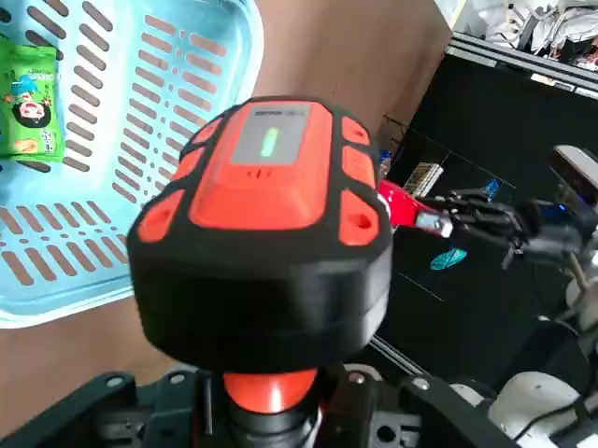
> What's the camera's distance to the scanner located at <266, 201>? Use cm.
Roughly 8.1 cm.
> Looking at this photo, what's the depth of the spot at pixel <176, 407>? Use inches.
Roughly 3.7 in.
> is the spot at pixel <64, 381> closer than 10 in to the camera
No.
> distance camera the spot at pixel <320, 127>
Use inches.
The camera is 4.3 in from the spot at pixel <320, 127>.
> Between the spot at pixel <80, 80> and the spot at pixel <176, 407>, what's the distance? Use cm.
Best guess: 43.5 cm.
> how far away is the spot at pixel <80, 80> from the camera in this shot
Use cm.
I'd say 40.5 cm.
